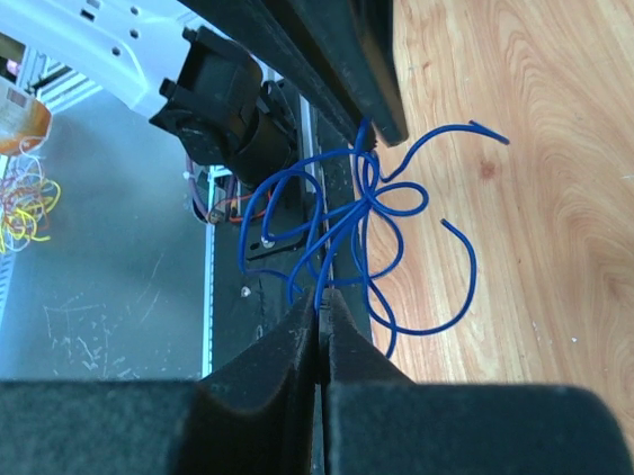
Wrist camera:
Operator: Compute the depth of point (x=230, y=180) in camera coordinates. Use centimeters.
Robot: 51.6 cm
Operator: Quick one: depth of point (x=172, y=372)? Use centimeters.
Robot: 46.1 cm
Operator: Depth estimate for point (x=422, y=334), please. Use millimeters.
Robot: 355 mm
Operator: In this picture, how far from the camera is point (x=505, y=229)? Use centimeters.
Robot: 35.3 cm
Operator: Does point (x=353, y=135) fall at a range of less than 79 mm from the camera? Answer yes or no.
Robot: no
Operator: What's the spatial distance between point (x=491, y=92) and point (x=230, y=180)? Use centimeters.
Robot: 27.2 cm
